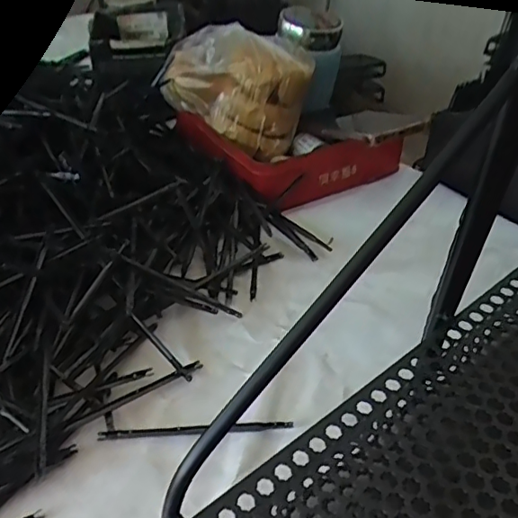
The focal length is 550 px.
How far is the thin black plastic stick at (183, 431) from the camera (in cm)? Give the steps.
Endpoints: (97, 435), (292, 424)
Physical span ≈ 13.2 cm
Apparent span = sqrt((292 - 97)^2 + (435 - 424)^2) = 195 px
Distance = focal length * physical span / apparent span = 550 * 13.2 / 195 = 37.2 cm
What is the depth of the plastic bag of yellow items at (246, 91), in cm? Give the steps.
Endpoints: (171, 52), (299, 119)
Physical span ≈ 16.6 cm
Apparent span = sqrt((299 - 171)^2 + (119 - 52)^2) = 144 px
Distance = focal length * physical span / apparent span = 550 * 16.6 / 144 = 63.4 cm
